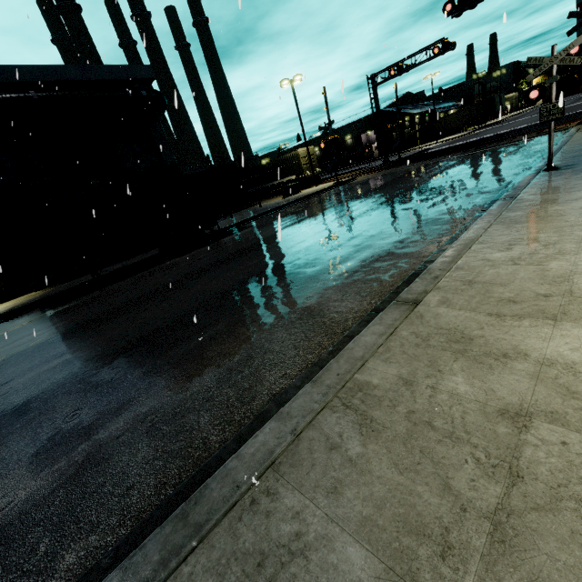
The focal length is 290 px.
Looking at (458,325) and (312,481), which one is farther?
(458,325)

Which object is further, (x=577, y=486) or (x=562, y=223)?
(x=562, y=223)

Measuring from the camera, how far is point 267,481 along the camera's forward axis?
202cm

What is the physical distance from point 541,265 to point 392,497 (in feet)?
11.4

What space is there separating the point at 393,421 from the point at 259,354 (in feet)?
7.41

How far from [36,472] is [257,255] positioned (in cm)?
766

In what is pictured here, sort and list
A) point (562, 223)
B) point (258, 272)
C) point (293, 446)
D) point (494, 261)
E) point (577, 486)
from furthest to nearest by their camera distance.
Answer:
point (258, 272) → point (562, 223) → point (494, 261) → point (293, 446) → point (577, 486)

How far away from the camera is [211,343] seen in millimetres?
4824

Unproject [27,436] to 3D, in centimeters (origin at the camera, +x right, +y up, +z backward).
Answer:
(-349, -193, -386)

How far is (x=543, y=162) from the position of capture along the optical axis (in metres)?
9.00

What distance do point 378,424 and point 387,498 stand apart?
0.53 metres

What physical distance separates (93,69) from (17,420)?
20.5 meters

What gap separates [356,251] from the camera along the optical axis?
715 cm

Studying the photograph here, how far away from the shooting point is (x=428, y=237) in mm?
6531

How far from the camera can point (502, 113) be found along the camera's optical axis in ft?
262

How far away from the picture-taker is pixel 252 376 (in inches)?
144

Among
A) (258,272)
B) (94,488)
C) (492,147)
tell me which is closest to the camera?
(94,488)

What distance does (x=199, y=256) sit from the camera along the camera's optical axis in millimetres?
13000

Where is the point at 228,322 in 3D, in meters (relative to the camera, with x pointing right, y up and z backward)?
(-1.16, -0.58, -5.41)

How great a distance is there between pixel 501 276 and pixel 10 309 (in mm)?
17784

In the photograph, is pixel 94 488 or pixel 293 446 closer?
pixel 293 446

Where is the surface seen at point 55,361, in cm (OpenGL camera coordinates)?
(-495, -149, -613)

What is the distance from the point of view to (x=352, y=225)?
9.86 metres
